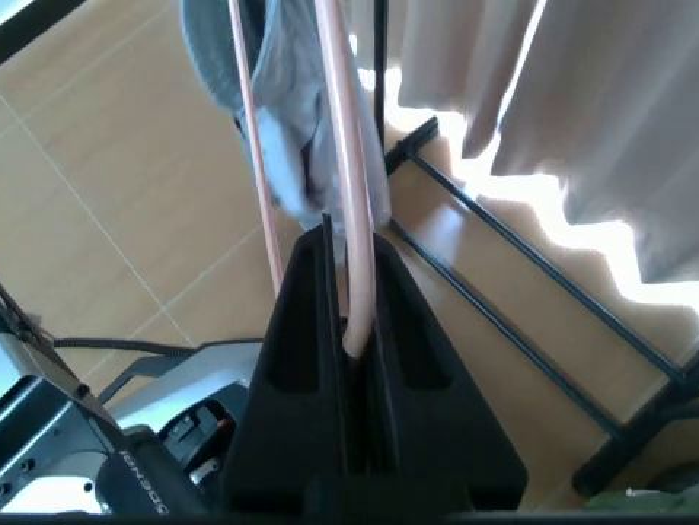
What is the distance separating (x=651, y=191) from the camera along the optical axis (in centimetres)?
84.1

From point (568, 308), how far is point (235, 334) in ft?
2.304

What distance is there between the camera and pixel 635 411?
3.021 feet

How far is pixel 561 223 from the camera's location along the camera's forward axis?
103.9 cm

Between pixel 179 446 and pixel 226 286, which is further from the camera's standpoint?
pixel 226 286

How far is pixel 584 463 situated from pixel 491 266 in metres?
0.406

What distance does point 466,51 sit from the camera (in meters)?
0.873

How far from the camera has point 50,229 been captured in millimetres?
1190

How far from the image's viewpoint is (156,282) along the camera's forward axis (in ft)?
3.645

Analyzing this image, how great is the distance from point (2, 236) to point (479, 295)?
48.46 inches

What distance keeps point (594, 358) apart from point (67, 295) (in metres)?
1.194

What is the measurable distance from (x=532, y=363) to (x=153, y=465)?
79.0cm

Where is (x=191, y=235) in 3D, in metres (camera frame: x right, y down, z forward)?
(-0.388, -0.065, 1.137)

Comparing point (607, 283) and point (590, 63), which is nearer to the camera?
point (590, 63)

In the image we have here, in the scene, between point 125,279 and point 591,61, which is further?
point 125,279

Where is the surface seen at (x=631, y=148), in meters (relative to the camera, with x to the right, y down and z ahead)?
(0.449, -0.183, 0.797)

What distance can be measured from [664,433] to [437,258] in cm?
51.7

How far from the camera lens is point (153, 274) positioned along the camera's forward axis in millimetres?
1118

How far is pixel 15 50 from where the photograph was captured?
4.556 ft

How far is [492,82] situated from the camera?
89.2cm

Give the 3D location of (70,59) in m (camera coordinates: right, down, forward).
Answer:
(-0.830, -0.607, 1.338)
